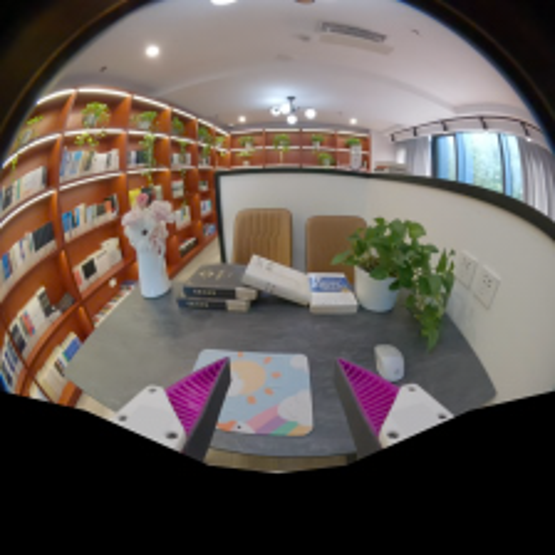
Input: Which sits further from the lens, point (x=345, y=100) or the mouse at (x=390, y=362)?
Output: I'd go with point (x=345, y=100).
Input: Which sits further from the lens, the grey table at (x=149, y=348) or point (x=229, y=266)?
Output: I'd go with point (x=229, y=266).
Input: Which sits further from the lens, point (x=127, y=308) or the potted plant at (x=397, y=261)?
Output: I'd go with point (x=127, y=308).
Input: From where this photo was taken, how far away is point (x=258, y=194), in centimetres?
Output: Estimated at 151.6 cm.
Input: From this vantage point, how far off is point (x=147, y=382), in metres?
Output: It's 0.375 m away.
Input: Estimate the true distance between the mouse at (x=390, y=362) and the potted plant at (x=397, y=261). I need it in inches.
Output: 9.0 in or so.
